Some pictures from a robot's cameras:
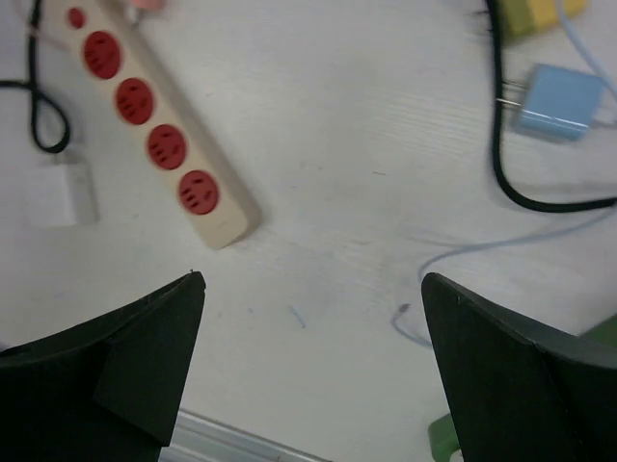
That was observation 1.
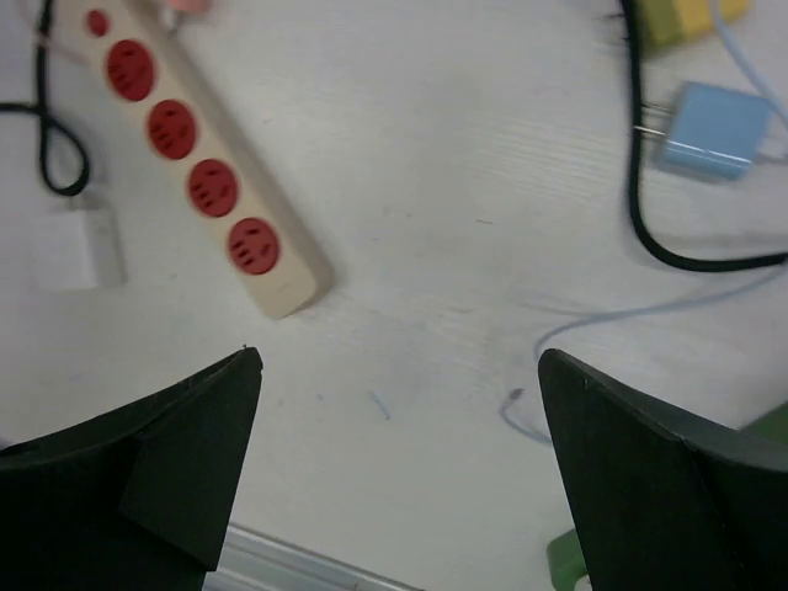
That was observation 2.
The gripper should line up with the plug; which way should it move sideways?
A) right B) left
B)
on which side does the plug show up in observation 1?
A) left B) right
A)
